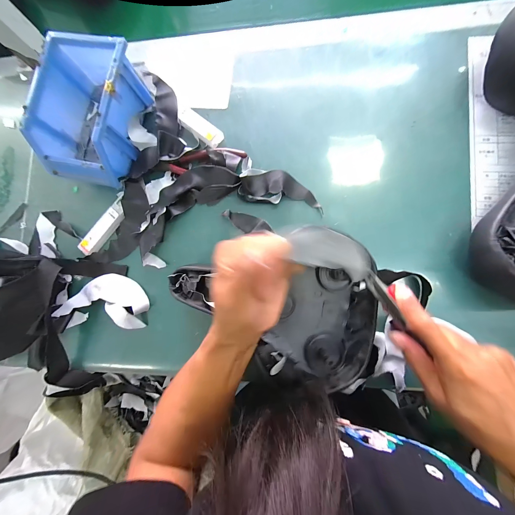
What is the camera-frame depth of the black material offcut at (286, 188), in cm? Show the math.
Edges: (237, 193), (321, 205)
Real span parallel to the image plane ≈ 11.9 cm
Apparent span = √((321 − 237)² + (205 − 193)²) = 85 px
Focal length ≈ 220 px
Depth = focal length × real span ÷ apparent span = 220 × 11.9 ÷ 85 = 30.8 cm
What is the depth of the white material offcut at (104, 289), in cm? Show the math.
Edges: (54, 311), (145, 327)
Real span parallel to the image plane ≈ 13.4 cm
Apparent span = √((145 − 54)² + (327 − 311)²) = 92 px
Depth = focal length × real span ÷ apparent span = 220 × 13.4 ÷ 92 = 32.0 cm
